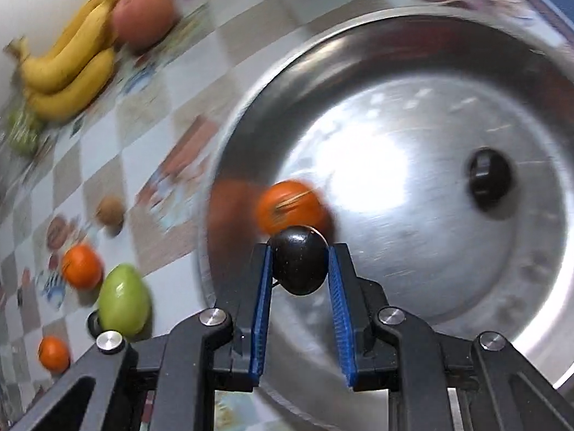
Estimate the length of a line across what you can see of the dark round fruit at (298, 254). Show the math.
Physical span ≈ 2.8 cm
Endpoints: (294, 226), (305, 294)
Span in pixels = √((305 - 294)² + (294 - 226)²) = 69 px
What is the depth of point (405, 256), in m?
0.165
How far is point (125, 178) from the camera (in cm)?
27.1
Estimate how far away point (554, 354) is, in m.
0.101
